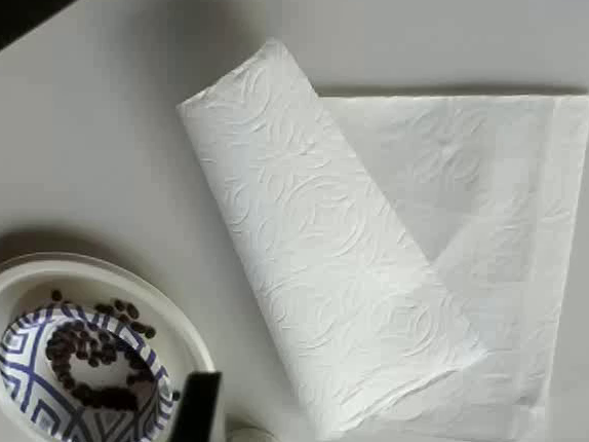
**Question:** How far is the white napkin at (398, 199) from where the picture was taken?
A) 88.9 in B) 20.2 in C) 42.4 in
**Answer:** B) 20.2 in

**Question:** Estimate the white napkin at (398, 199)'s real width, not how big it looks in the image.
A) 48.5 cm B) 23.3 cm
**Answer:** B) 23.3 cm

